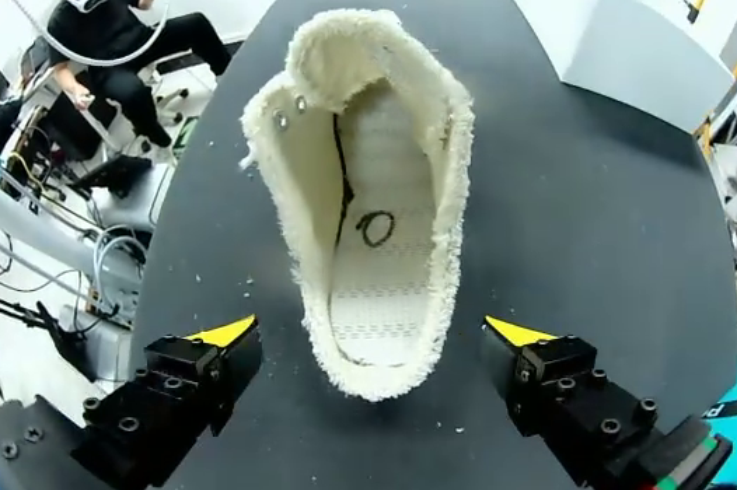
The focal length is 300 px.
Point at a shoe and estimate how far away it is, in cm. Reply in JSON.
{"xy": [369, 195], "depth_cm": 19.3}
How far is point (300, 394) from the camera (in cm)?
15.2
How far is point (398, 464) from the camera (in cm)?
13.2
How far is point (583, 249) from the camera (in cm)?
18.1
